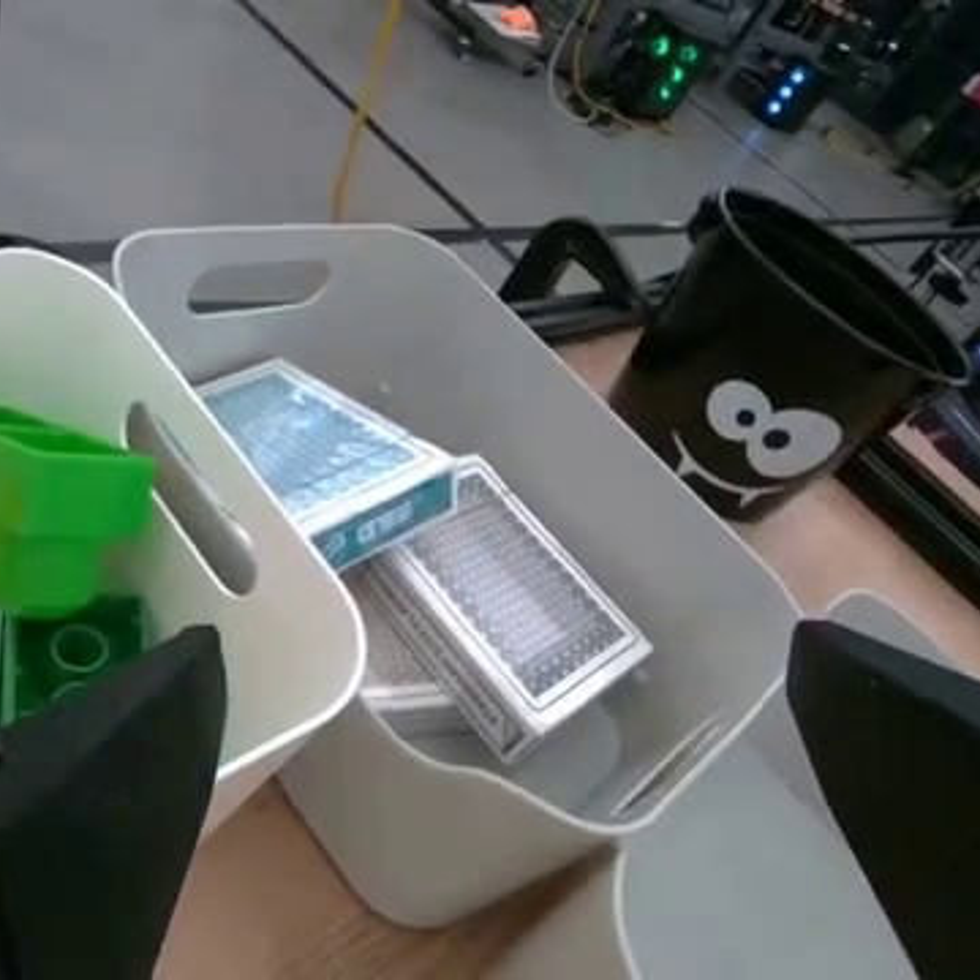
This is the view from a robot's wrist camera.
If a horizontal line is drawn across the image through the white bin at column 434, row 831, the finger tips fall above it.
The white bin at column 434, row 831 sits 19.5 cm from the camera.
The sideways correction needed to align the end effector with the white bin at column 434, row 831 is 0.7 cm to the left.
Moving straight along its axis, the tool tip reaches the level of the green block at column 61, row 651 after 8.7 cm.
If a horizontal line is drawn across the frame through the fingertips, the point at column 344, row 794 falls below it.
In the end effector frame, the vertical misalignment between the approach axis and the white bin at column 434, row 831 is 8.1 cm down.
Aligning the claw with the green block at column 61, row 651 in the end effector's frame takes 9.6 cm to the left and 5.0 cm down.
